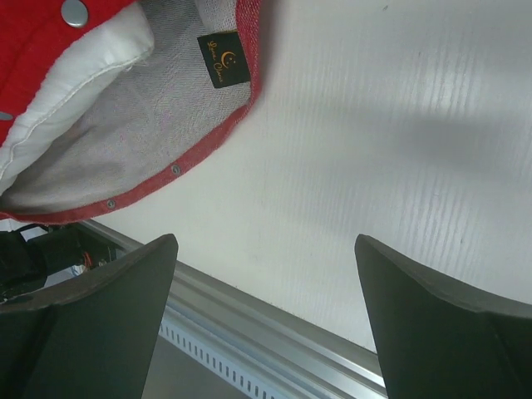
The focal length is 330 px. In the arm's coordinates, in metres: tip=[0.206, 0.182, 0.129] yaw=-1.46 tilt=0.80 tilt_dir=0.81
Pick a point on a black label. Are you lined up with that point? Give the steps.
Black label: pixel (223, 60)
Spot straight below the gripper: (362, 181)
Offset right in the picture ≈ -0.110 m
Offset up in the picture ≈ 0.093 m
Picture right, in the arm's axes = (cos(yaw), sin(yaw)) = (cos(-1.46), sin(-1.46)) = (0.111, -0.994)
Picture up, in the arm's axes = (-sin(yaw), cos(yaw)) = (0.994, 0.111)
Move = offset right · picture right + offset up · picture up = -0.110 · (0.111, -0.994) + 0.093 · (0.994, 0.111) = (0.080, 0.120) m
Target = tip + move = (0.206, 0.182) + (0.080, 0.120) = (0.286, 0.302) m
Length of the move = √(0.080² + 0.120²) = 0.144 m
Lined up (within 0.02 m)? 0.144 ≥ 0.02, so no
